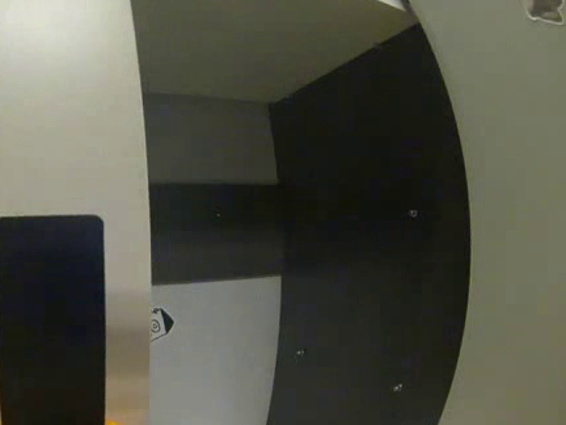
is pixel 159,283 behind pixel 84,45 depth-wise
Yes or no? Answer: Yes
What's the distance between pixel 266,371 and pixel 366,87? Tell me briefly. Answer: About 37.3 centimeters, straight-line.
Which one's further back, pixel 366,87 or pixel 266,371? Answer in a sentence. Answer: I think pixel 266,371.
